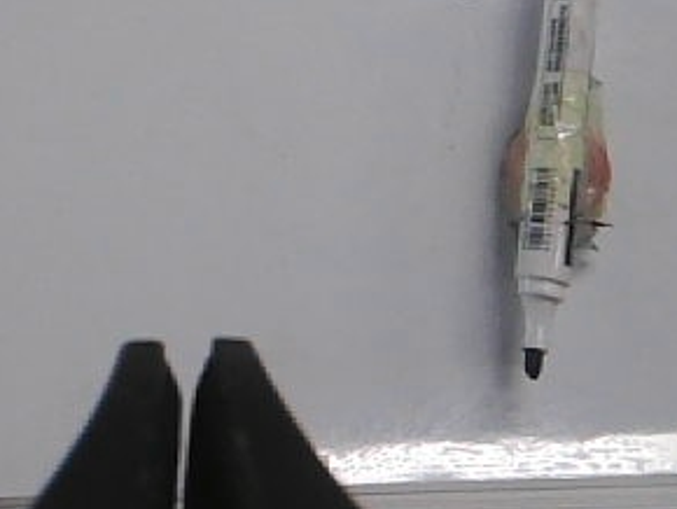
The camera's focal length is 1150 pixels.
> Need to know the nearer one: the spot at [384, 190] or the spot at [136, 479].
Closer: the spot at [136, 479]
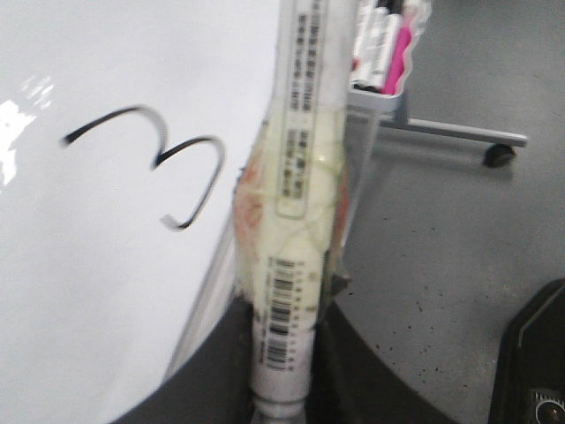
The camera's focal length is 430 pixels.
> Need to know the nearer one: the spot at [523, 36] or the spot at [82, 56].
Closer: the spot at [82, 56]
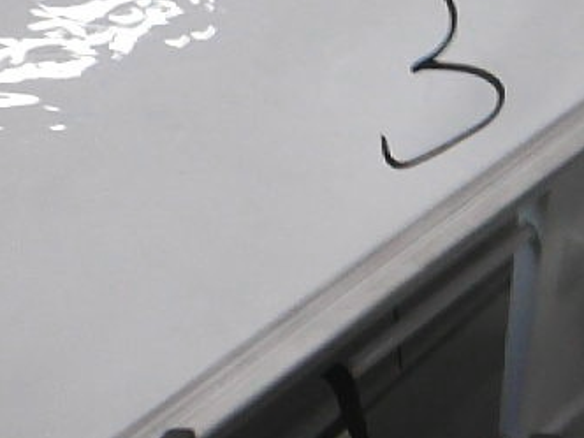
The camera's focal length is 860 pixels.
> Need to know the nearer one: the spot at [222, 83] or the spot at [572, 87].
Closer: the spot at [222, 83]
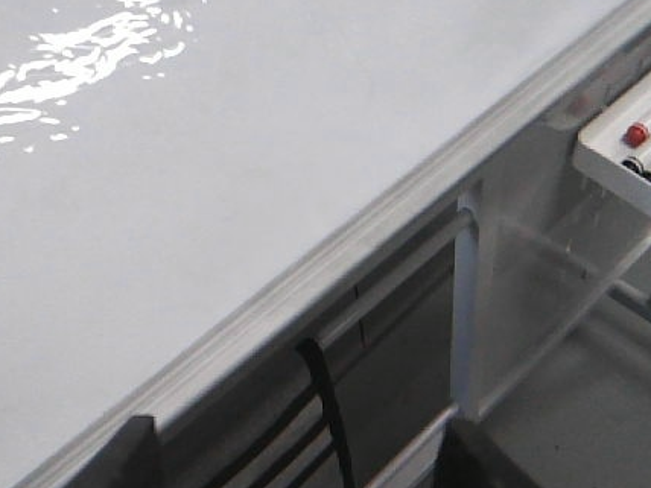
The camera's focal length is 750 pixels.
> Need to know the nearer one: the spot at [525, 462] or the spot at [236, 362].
Closer: the spot at [236, 362]
